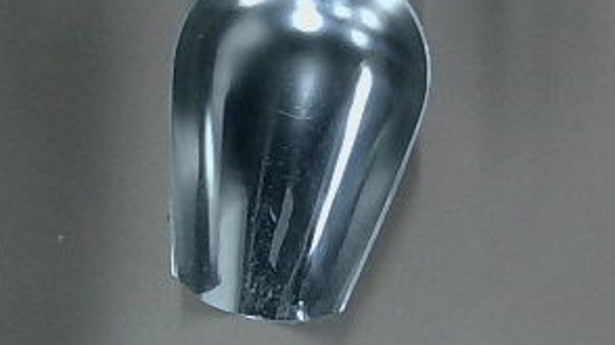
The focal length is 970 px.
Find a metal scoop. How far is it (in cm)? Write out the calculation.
Location: (293, 147)
Edges: (189, 15), (419, 24)
Size in the image = √((419 - 189)² + (24 - 15)²) = 230 px
True size ≈ 8.6 cm
Depth = focal length · true size / size in the image = 970 · 8.6 / 230 = 36.3 cm
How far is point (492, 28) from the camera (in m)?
0.40
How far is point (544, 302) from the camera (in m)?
0.40
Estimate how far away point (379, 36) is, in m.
0.36
